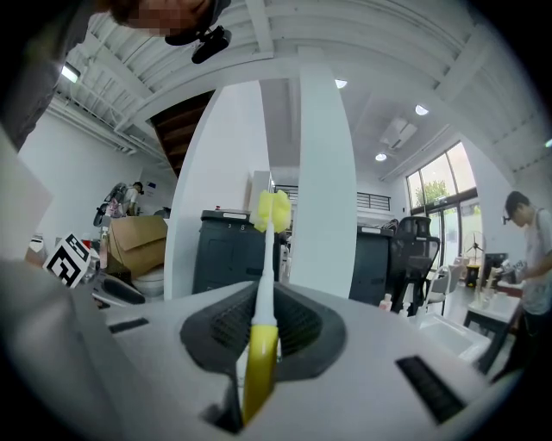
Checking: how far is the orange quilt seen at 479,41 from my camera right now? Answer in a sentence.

This photo doesn't show any orange quilt.

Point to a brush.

261,332

